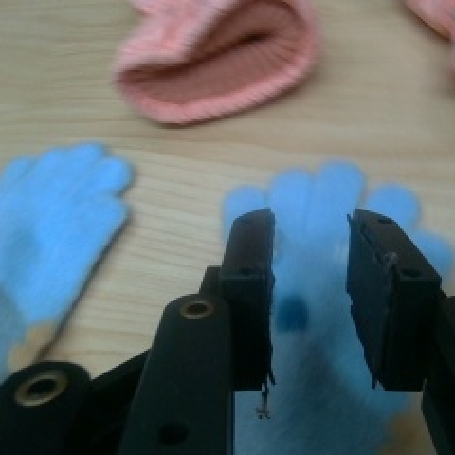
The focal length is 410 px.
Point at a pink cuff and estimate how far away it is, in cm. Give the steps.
Position in the image: (217, 54)
Endpoints: (116, 62), (313, 62)
Apparent size = 313 - 116 = 197 px
Actual size: about 9.1 cm
Depth = focal length * actual size / apparent size = 410 * 9.1 / 197 = 18.9 cm
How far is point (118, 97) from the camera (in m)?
0.237
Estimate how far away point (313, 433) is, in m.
0.125
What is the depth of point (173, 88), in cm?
19.8
